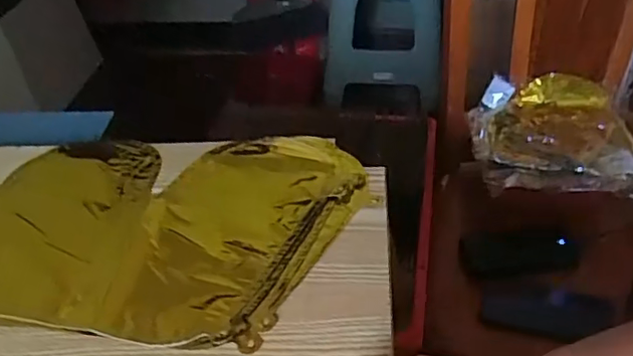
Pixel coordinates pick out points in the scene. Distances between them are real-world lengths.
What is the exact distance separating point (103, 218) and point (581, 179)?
0.656 meters

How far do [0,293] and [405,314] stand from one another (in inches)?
20.79

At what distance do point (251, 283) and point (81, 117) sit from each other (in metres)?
0.325

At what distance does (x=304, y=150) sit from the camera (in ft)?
1.689

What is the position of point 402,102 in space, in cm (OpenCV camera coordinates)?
(30.6, -26.3, 211.7)

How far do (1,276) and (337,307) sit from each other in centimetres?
24.7

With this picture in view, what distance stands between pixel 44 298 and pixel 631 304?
0.723 meters

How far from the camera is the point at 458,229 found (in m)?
1.103

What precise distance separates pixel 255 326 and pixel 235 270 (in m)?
0.050

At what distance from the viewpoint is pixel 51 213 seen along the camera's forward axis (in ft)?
1.548

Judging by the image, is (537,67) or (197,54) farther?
(197,54)

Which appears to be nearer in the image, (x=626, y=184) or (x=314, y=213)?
(x=314, y=213)

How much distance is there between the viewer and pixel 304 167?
0.489 metres

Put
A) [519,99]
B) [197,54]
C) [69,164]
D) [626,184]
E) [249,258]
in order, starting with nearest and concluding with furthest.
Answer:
[249,258] < [69,164] < [626,184] < [519,99] < [197,54]

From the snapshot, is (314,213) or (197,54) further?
(197,54)

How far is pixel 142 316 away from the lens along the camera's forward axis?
1.284 feet

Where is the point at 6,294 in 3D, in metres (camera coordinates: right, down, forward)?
(-0.220, 0.083, 0.413)

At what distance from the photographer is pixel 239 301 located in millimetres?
391

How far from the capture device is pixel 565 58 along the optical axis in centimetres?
107.6

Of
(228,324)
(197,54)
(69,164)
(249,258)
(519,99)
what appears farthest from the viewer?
(197,54)

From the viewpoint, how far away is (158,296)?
39.9 cm

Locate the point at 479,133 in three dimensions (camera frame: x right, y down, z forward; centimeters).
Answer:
(25.6, -6.8, 92.9)

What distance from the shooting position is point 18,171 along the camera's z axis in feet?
1.710
